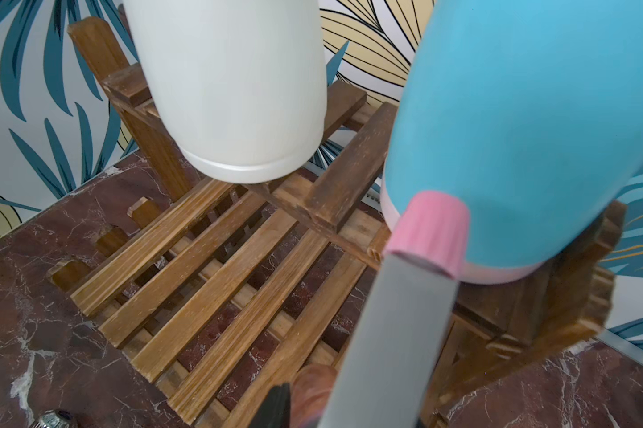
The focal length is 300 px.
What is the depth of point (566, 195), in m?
0.086
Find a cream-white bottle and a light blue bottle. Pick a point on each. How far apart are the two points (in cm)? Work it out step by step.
Cream-white bottle: pixel (224, 26), depth ≈ 10.3 cm
Light blue bottle: pixel (562, 63), depth ≈ 6.7 cm
Offset in the image plane ≈ 9.4 cm
Depth offset = 10.3 - 6.7 = 3.6 cm
Straight-line distance = √(offset in the image plane² + depth offset²) = √(9.4² + 3.6²) = 10.1 cm
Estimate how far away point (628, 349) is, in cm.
39.7
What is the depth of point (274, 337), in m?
0.241
